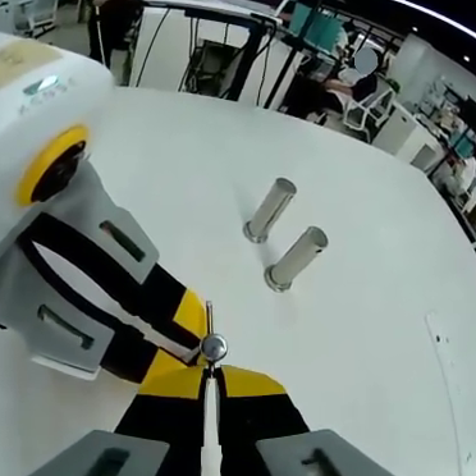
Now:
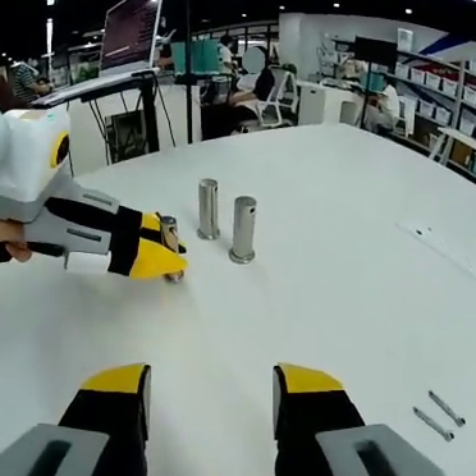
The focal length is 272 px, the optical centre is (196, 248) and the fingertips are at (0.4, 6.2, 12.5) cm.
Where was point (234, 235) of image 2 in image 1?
[283, 258]
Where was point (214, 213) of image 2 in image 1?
[274, 218]
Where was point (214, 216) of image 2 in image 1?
[271, 221]
